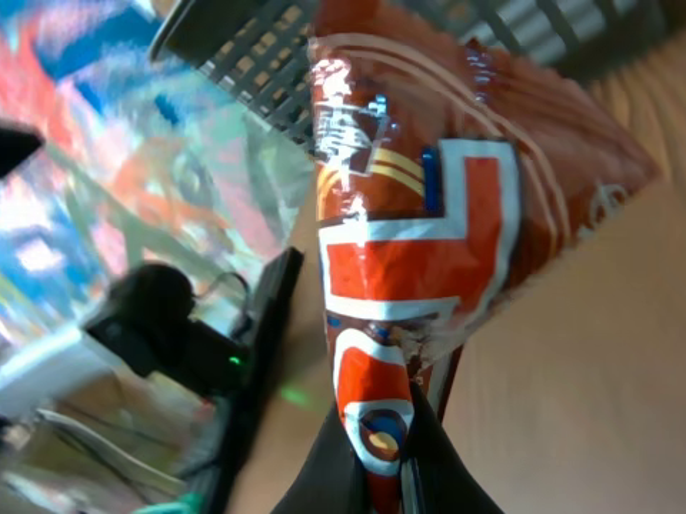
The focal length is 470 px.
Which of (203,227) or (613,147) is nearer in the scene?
(613,147)

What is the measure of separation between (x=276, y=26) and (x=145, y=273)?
0.810 ft

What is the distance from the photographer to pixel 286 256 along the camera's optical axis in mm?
630

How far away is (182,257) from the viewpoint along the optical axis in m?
1.205

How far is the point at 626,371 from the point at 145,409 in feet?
5.226

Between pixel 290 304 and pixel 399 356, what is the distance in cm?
48.8

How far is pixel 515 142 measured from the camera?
0.265ft

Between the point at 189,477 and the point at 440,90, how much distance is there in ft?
1.428

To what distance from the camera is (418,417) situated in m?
0.074

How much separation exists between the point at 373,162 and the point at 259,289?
0.541 meters

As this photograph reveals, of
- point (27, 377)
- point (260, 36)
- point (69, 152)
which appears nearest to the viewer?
point (260, 36)

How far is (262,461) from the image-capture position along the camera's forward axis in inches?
15.12

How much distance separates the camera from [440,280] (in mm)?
72

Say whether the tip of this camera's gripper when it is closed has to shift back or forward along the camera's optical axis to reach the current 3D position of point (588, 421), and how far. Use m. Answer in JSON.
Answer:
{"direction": "forward", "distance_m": 0.108}

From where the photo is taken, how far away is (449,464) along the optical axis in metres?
0.062

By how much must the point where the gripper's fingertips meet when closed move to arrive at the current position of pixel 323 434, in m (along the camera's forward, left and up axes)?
(-0.023, 0.008, 0.007)

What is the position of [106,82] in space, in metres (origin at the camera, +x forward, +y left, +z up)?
(0.937, 0.467, 0.347)

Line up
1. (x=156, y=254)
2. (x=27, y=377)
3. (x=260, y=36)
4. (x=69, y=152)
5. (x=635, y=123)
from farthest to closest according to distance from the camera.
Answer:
(x=156, y=254)
(x=69, y=152)
(x=27, y=377)
(x=260, y=36)
(x=635, y=123)

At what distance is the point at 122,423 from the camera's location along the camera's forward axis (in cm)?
152.3

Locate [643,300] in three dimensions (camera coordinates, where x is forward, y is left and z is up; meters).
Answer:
(0.219, -0.148, -0.021)

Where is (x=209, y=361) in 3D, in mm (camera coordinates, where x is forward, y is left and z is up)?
(452, 128, -101)

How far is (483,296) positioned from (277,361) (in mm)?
424

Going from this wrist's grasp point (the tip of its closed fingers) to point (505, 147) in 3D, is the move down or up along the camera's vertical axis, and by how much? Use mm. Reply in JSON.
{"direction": "up", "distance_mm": 54}

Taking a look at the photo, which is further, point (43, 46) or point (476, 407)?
point (43, 46)

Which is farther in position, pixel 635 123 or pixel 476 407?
pixel 635 123

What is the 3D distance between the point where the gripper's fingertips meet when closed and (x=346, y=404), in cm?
2.9

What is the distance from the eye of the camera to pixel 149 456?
1512 mm
